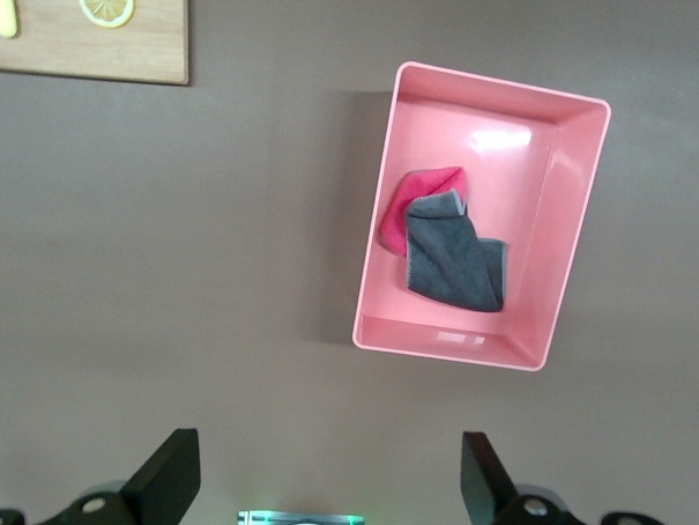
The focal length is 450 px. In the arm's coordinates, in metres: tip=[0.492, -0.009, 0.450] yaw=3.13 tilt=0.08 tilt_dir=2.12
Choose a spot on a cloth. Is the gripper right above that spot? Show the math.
Cloth: at (455, 268)
Spot straight below the gripper: (338, 261)
Gap right in the image ≈ 0.153 m
Gap up in the image ≈ -0.007 m
Image right, in the arm's axes = (cos(yaw), sin(yaw)) = (cos(3.13), sin(3.13)) = (-1.000, 0.012)
Image up, in the arm's axes = (-sin(yaw), cos(yaw)) = (-0.012, -1.000)
Move = gap right · image right + gap up · image up = 0.153 · (-1.000, 0.012) + (-0.007) · (-0.012, -1.000) = (-0.153, 0.009) m
New position = tip + move = (0.492, -0.009) + (-0.153, 0.009) = (0.339, 0.000) m
Distance to move = √((-0.153)² + 0.009²) = 0.153 m
Lined up (within 0.02 m)? 0.153 ≥ 0.02, so no
